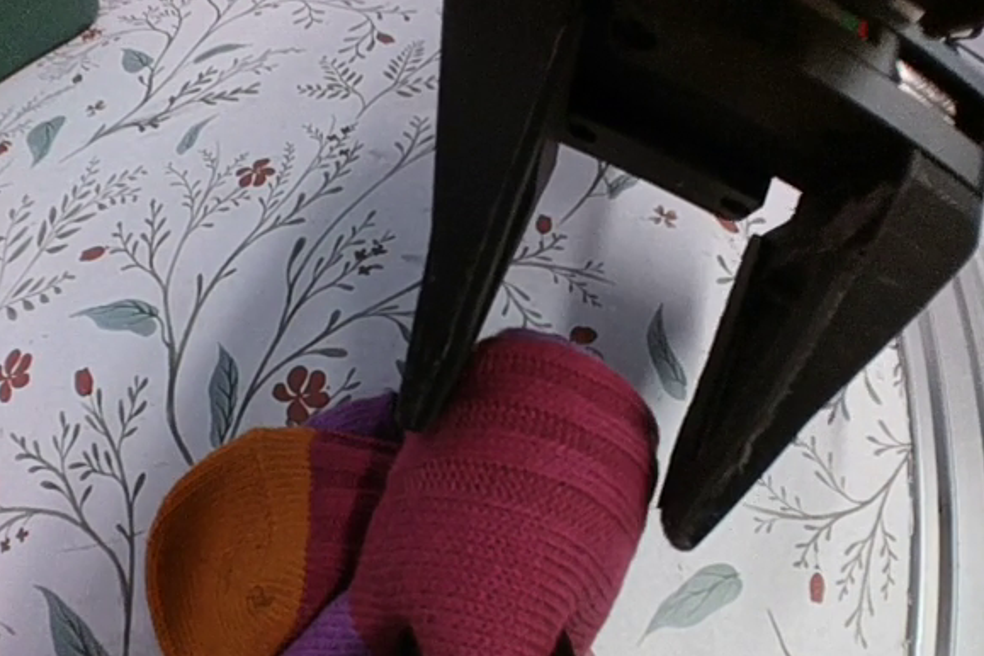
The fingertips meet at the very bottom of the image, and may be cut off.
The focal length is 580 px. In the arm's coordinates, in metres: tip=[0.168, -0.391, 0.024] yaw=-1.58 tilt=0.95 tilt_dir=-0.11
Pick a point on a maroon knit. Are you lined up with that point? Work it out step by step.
Maroon knit: at (505, 507)
Going straight down, the gripper lands at: (468, 654)
Error right in the picture ≈ 0.000 m
Error up in the picture ≈ 0.022 m
Picture right, in the arm's axes = (cos(yaw), sin(yaw)) = (cos(-1.58), sin(-1.58)) = (-0.009, -1.000)
Picture up, in the arm's axes = (-sin(yaw), cos(yaw)) = (1.000, -0.009)
Move = error right × picture right + error up × picture up = 0.000 × (-0.009, -1.000) + 0.022 × (1.000, -0.009) = (0.022, 0.000) m
New position = tip + move = (0.168, -0.391) + (0.022, 0.000) = (0.190, -0.391) m
Distance to move = √(0.022² + 0.000²) = 0.022 m
Lined up (within 0.02 m)? 0.022 ≥ 0.02, so no
